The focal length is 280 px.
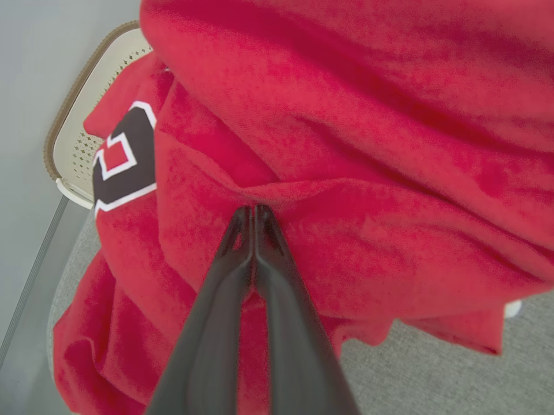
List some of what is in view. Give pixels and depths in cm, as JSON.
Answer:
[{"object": "cream perforated basket", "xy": [73, 143], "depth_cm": 43.2}]

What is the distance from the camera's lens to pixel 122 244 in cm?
11.0

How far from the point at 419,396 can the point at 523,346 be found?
0.052 m

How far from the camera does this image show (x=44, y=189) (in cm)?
42.7

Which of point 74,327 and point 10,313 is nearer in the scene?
point 74,327

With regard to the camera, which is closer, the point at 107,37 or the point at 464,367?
the point at 464,367

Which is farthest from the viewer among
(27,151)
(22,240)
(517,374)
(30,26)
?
(22,240)

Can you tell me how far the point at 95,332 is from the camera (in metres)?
0.118

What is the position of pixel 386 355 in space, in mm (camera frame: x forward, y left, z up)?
(139, -51, -70)

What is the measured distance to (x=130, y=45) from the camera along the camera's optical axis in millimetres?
459

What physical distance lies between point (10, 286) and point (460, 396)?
1.973 feet

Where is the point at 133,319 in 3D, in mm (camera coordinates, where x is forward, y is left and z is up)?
(114, 61, -48)

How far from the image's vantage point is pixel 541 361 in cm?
13.5

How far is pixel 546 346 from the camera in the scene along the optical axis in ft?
0.444

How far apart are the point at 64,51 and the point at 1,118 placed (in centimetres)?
14.1

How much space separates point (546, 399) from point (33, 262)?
2.079ft

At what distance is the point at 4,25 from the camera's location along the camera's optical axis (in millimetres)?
293

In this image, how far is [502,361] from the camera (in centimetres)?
13.6
